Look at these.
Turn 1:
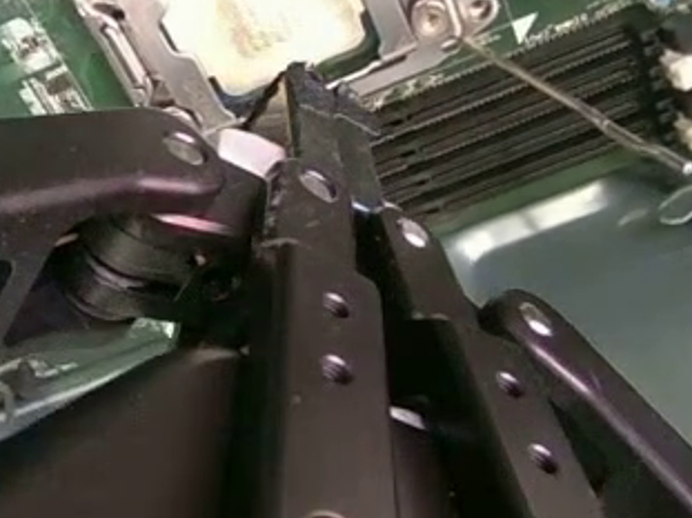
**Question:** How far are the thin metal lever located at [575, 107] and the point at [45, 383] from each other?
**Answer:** 17.9cm

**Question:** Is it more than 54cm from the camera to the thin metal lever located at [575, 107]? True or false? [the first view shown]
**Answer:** False

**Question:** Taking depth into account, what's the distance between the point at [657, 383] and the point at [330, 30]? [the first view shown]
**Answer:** 10.9cm

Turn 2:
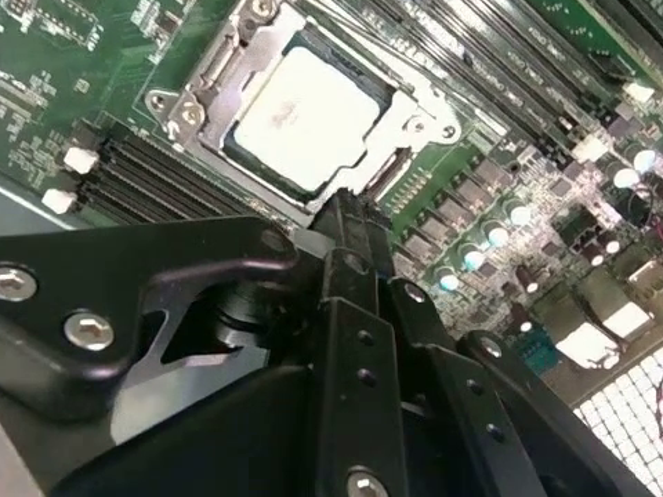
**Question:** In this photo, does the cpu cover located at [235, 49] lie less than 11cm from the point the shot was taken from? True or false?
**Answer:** False

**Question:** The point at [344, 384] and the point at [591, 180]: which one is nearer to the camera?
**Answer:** The point at [344, 384]

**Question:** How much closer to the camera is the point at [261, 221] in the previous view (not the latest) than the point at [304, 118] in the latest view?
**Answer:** 8.3cm

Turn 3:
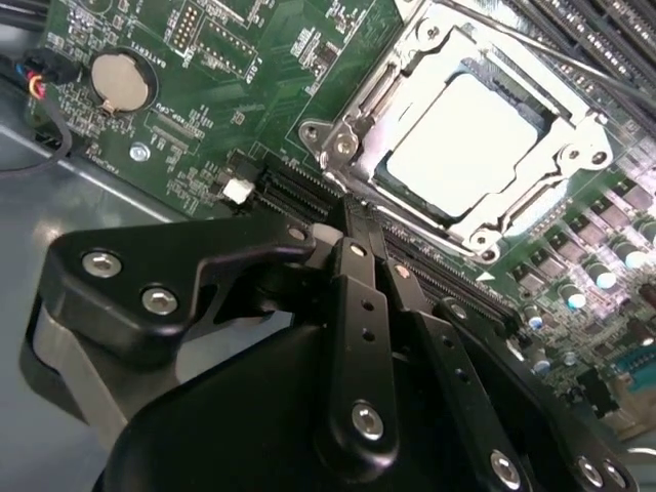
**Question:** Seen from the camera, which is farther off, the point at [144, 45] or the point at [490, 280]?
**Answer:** The point at [490, 280]

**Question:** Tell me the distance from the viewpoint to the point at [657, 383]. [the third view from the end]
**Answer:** 20.6cm

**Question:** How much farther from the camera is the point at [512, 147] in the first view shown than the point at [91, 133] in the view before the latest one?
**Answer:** 5.3cm

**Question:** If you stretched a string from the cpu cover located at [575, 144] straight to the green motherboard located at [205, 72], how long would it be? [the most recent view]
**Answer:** 13.5cm

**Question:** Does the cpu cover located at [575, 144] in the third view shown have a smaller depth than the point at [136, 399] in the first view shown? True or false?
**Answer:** False

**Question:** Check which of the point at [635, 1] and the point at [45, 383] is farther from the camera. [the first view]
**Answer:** The point at [45, 383]

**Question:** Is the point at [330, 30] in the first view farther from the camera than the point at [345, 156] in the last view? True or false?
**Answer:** True

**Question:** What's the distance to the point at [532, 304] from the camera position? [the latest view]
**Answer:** 19.3cm

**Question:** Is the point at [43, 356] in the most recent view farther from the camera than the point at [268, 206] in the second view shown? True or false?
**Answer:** False

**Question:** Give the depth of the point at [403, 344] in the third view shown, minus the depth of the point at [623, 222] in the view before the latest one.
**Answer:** -13.4cm

